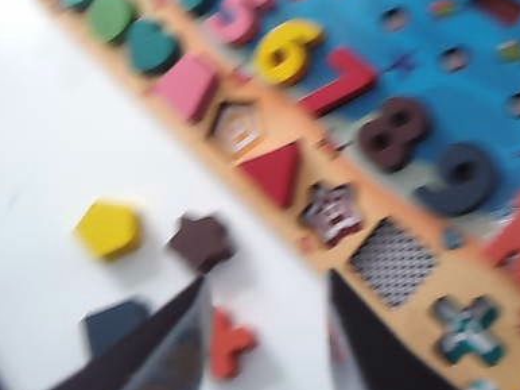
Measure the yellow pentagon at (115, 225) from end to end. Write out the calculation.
Actual span ~ 3.2 cm
Edges: (90, 251), (133, 208)
Span in pixels = sqrt((133 - 90)**2 + (251 - 208)**2) = 61 px
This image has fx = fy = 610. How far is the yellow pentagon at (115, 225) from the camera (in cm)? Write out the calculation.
Distance = focal length * actual span / span in pixels = 610 * 3.2 / 61 = 32.0 cm
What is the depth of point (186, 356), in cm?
11.7
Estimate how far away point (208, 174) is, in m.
0.347
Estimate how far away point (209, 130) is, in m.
0.347
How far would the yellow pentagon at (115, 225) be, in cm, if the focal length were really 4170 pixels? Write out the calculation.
Distance = focal length * actual span / span in pixels = 4170 * 3.2 / 61 = 218.8 cm
